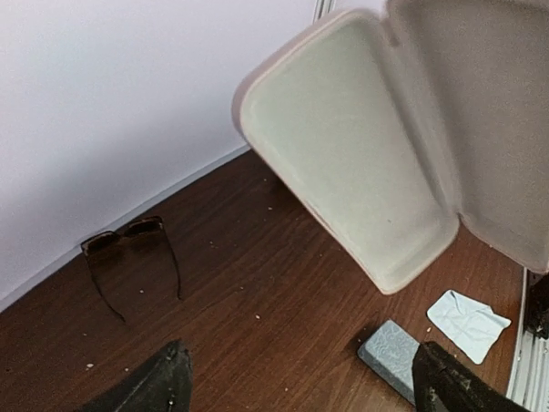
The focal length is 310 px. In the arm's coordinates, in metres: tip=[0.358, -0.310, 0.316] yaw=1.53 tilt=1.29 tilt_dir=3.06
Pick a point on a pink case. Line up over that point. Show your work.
Pink case: at (367, 156)
Where the gripper would land: below the picture
Offset right in the picture: about 0.019 m
Offset up in the picture: about 0.068 m
Picture right, in the arm's axes = (cos(yaw), sin(yaw)) = (cos(1.53), sin(1.53)) = (0.041, 0.999)
Picture up, in the arm's axes = (-sin(yaw), cos(yaw)) = (-0.999, 0.041)
Move = offset right * picture right + offset up * picture up = 0.019 * (0.041, 0.999) + 0.068 * (-0.999, 0.041) = (-0.067, 0.022) m
New position = tip + move = (0.358, -0.310) + (-0.067, 0.022) = (0.291, -0.288) m
Distance to move = sqrt((-0.067)^2 + 0.022^2) = 0.071 m
Lined up before moving (within 0.02 m)? 0.071 >= 0.02, so no
